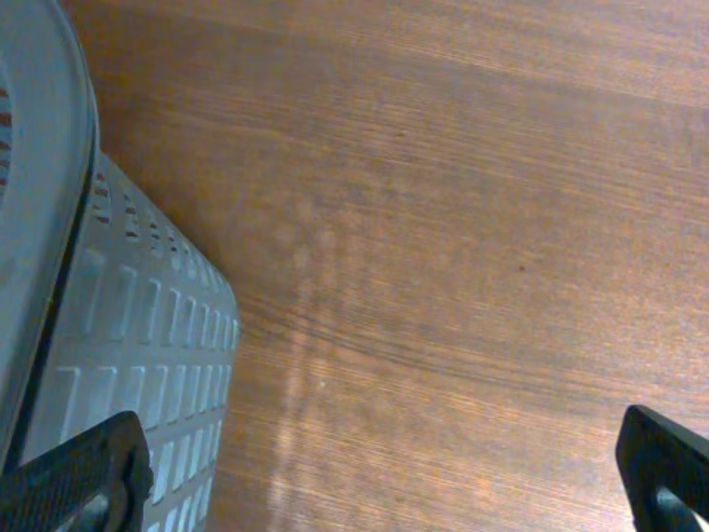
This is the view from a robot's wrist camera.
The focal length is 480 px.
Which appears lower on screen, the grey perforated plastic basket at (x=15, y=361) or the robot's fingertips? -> the robot's fingertips
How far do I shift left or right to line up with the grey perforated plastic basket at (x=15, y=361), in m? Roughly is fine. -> left: 0.09
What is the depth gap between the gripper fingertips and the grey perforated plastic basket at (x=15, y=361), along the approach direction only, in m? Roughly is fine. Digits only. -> 0.02
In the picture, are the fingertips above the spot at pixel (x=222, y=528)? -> yes
